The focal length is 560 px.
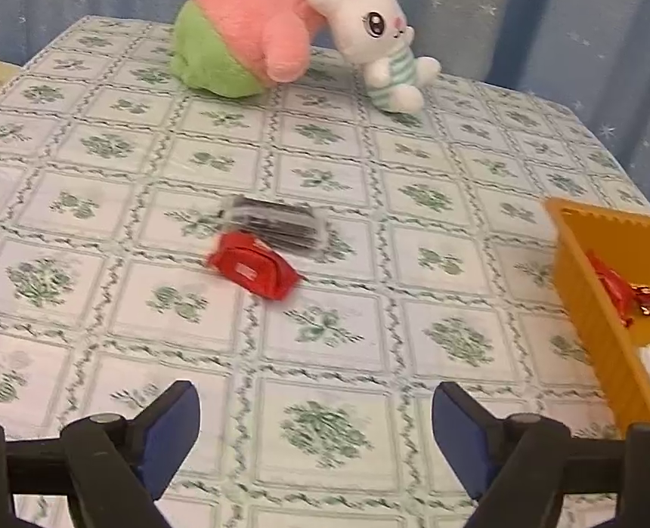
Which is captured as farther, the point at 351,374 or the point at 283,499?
the point at 351,374

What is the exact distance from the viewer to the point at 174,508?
266 millimetres

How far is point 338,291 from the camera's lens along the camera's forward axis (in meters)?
0.414

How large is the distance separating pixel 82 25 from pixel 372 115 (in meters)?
0.441

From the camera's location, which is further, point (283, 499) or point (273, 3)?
point (273, 3)

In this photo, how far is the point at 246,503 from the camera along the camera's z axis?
278mm

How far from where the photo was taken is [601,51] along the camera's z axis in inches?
32.24

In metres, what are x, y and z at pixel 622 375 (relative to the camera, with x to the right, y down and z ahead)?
(0.207, 0.078, 0.351)

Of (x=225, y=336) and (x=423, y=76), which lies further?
(x=423, y=76)

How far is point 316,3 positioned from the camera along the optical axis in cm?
56.6

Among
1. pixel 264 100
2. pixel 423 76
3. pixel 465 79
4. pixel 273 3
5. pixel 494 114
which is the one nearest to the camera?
pixel 273 3

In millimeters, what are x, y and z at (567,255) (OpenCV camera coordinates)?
(200, -6, 438)

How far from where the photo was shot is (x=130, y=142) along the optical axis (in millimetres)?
496

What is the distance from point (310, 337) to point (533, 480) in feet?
0.986

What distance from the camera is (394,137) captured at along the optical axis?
61.1 centimetres

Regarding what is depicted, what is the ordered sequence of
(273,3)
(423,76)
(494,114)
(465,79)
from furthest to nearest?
1. (465,79)
2. (494,114)
3. (423,76)
4. (273,3)

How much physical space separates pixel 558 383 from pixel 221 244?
0.882 ft

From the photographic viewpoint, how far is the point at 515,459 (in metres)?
0.085

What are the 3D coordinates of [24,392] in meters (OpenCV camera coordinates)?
(-0.174, 0.075, 0.291)

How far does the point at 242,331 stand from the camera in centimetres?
36.7

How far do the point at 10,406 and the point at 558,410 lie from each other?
356mm

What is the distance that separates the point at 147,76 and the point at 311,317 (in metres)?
0.389

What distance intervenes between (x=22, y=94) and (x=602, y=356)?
60.3cm
